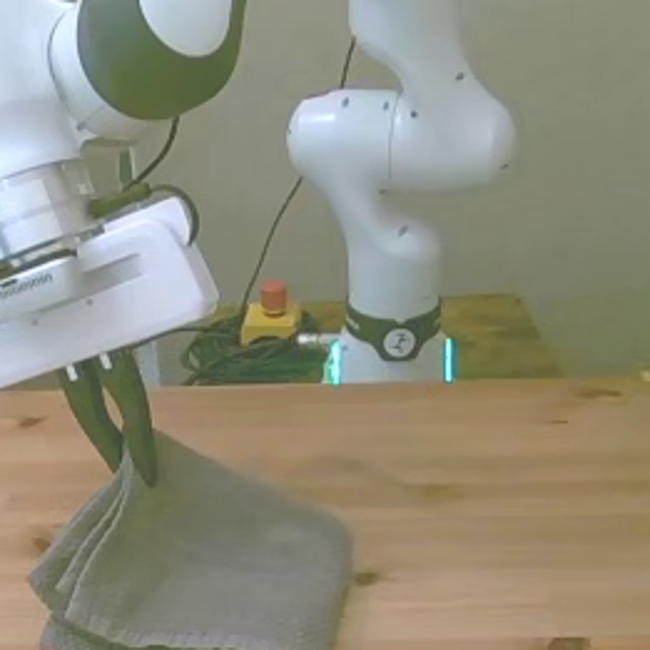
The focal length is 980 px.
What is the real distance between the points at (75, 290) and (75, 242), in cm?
3.2
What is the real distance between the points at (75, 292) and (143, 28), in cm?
17.5
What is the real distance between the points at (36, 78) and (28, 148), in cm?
4.6
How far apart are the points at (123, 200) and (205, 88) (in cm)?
9.0
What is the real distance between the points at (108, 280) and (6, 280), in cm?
7.4
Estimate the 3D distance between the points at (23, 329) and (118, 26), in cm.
21.0
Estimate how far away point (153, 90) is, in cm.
59.5
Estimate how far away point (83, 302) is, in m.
0.662
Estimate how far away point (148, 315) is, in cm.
65.2
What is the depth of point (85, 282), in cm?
66.0
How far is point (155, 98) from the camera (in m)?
0.599
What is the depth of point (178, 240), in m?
0.639
